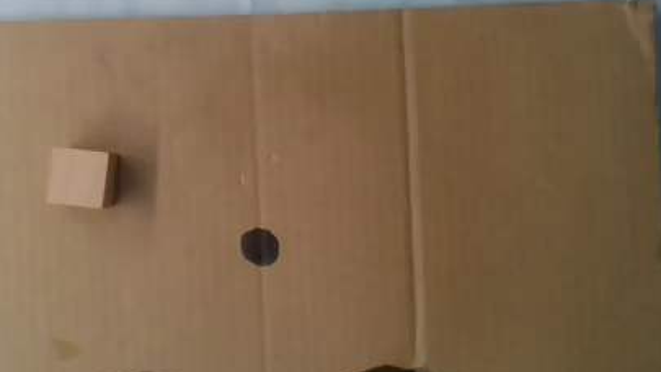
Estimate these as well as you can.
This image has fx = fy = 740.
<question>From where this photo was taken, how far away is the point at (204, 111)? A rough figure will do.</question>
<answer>41 centimeters</answer>
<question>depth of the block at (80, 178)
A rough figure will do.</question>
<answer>38 centimeters</answer>
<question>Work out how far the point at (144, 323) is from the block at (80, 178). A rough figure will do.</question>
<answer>9 centimeters</answer>
